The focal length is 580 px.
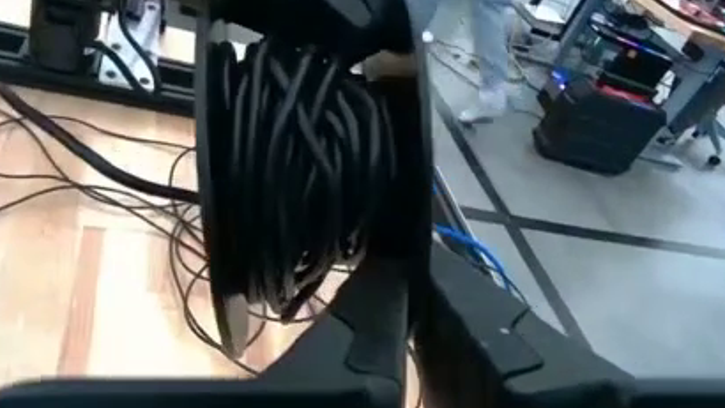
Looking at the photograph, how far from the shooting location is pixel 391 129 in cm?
10.4

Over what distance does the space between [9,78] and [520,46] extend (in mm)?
3665

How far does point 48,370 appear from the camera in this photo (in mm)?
323

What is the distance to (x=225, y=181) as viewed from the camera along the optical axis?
0.101 metres

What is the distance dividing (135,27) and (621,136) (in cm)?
259.1

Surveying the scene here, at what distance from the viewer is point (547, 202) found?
240.2cm

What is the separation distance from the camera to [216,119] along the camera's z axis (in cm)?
10.3

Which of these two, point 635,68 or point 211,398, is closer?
point 211,398

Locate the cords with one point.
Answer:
[299, 165]

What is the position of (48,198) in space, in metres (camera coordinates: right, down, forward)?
(-0.231, -0.004, 0.412)

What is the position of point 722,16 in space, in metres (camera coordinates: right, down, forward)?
(1.914, -0.999, 2.986)

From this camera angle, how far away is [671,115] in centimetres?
302.3

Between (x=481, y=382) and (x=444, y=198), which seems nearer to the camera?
(x=481, y=382)

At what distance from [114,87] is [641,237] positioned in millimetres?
2428

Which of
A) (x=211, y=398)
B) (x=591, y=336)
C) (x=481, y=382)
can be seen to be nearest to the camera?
(x=211, y=398)

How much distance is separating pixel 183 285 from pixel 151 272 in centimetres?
2.4

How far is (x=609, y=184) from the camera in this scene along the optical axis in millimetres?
2745

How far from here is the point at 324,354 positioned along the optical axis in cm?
6.3
